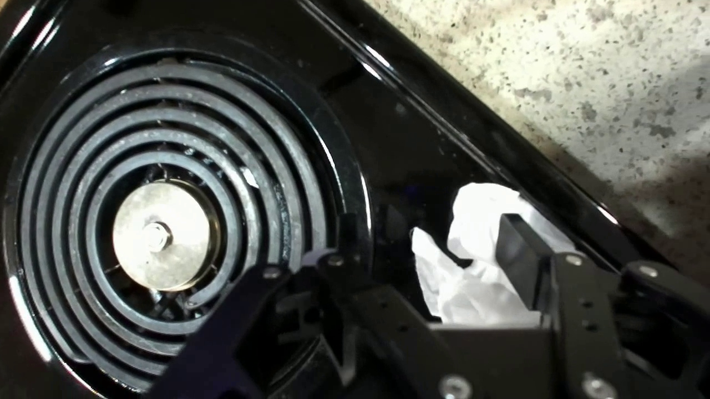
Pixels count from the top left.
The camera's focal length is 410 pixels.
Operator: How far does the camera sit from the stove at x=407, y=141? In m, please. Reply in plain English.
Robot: Along the camera's viewing axis, the stove at x=407, y=141 is 0.208m out.
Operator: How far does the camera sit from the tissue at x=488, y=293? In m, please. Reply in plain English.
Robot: Along the camera's viewing axis, the tissue at x=488, y=293 is 0.174m out.
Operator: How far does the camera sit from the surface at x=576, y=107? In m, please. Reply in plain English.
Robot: Along the camera's viewing axis, the surface at x=576, y=107 is 0.242m out.
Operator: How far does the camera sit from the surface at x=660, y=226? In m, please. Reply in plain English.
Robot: Along the camera's viewing axis, the surface at x=660, y=226 is 0.234m out.
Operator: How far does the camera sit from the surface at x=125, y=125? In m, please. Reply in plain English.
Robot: Along the camera's viewing axis, the surface at x=125, y=125 is 0.232m out.
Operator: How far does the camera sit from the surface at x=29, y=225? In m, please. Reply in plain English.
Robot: Along the camera's viewing axis, the surface at x=29, y=225 is 0.252m out.
